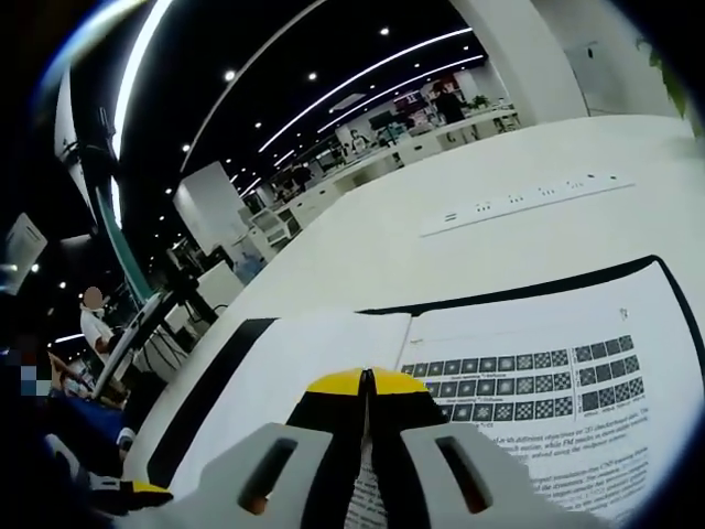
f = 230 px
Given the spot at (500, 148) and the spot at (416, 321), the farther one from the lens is the spot at (500, 148).
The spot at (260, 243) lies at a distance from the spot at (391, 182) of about 2.995 m.
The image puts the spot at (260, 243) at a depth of 3.187 m.
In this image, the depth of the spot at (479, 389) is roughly 0.086 m.
